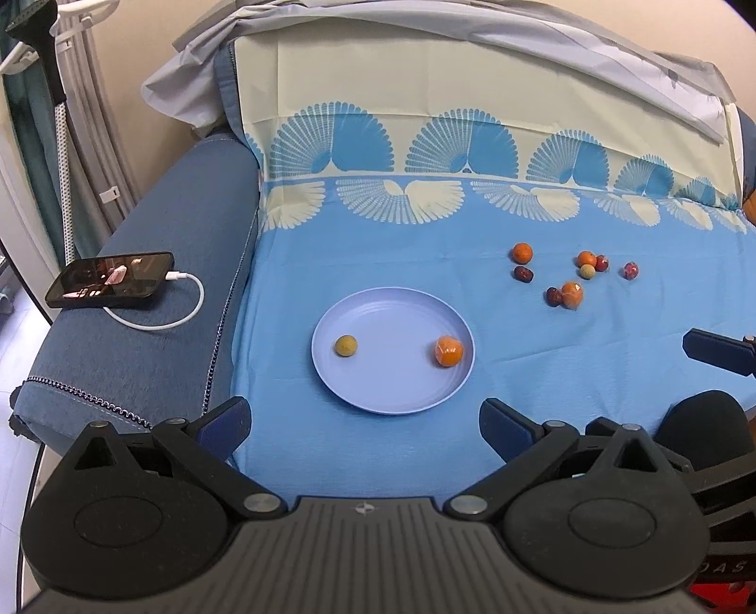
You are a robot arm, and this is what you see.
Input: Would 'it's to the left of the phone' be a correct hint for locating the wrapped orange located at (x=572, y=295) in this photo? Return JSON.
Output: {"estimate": "no"}
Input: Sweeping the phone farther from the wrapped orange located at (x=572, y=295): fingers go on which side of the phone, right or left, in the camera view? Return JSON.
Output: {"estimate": "right"}
